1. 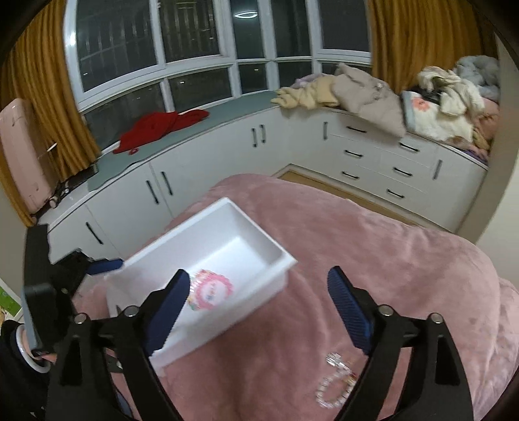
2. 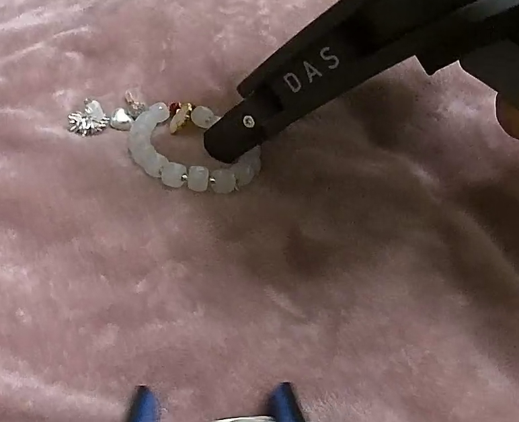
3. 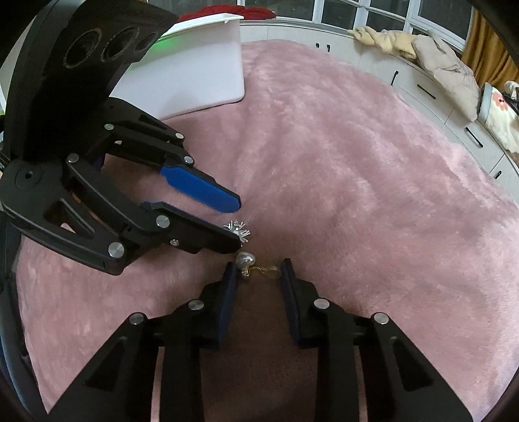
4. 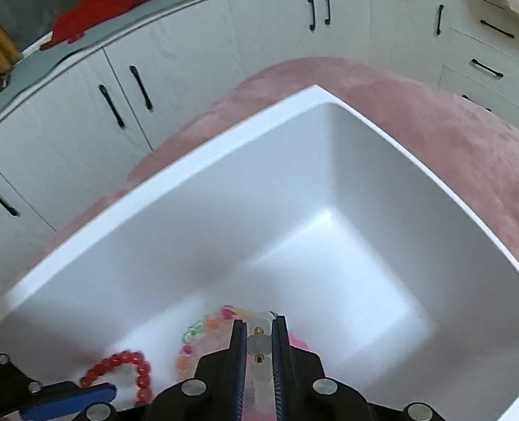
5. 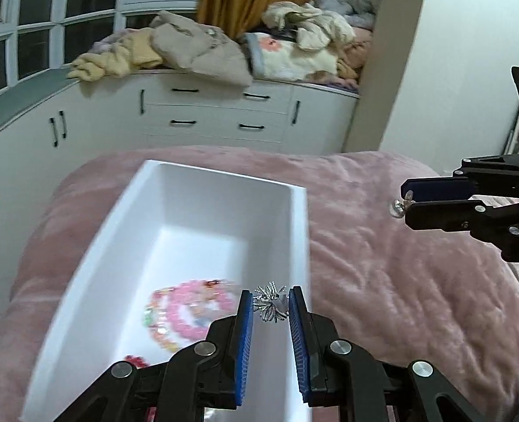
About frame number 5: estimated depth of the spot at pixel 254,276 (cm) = 31.8
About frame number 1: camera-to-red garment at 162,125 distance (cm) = 94.0
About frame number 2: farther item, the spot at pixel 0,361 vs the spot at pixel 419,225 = spot at pixel 419,225
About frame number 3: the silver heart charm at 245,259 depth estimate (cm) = 11.3
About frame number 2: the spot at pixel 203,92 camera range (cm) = 20.8
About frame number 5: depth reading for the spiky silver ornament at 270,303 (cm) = 12.4
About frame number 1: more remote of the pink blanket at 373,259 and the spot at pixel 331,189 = spot at pixel 331,189
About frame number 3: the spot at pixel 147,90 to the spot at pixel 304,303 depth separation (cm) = 6.8
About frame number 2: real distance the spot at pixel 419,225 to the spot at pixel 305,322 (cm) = 6.7
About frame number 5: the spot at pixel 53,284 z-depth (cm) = 25.2
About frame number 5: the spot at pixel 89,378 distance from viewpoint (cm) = 16.1
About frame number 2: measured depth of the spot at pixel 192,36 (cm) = 23.3
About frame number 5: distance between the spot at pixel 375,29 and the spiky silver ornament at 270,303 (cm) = 153.8
